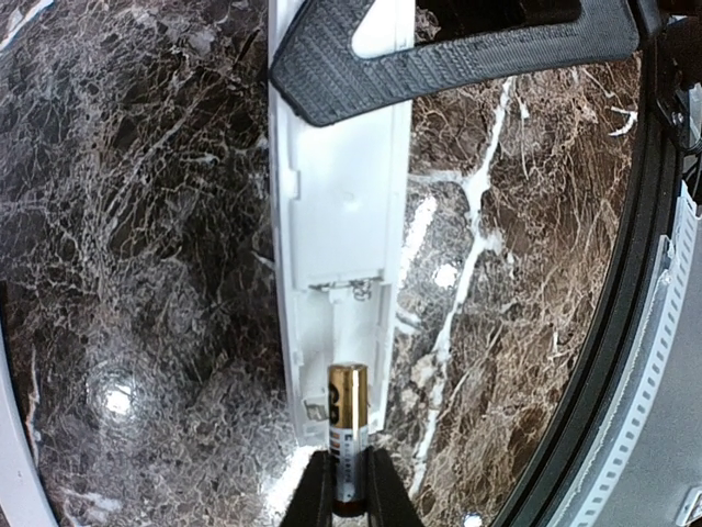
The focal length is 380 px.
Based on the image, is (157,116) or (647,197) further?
(647,197)

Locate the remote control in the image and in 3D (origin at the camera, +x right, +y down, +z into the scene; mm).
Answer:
(340, 242), at (0, -5, 83)

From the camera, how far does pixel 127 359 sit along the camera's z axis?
0.119 metres

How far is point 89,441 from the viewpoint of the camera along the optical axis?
11.3 centimetres

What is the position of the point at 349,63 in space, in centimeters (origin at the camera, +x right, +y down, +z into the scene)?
(0.1, -3.6, 6.1)

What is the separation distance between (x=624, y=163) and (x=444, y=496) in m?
0.235

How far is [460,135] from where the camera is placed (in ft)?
0.517

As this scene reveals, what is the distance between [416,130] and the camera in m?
0.151

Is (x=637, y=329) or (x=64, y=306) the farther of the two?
(x=637, y=329)

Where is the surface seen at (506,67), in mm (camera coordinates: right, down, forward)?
(33, -39, 63)

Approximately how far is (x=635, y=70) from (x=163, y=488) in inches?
16.02

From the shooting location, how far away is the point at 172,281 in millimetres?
124

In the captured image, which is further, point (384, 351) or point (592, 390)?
point (592, 390)

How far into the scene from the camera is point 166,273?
12.4 centimetres

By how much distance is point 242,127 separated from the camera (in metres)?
0.131

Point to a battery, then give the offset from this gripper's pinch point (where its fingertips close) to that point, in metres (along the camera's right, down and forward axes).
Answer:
(349, 397), offset (-0.001, -0.022, -0.004)

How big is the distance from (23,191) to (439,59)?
0.146m

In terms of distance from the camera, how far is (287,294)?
8.6 centimetres

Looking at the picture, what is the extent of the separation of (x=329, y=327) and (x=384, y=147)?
4.6 cm
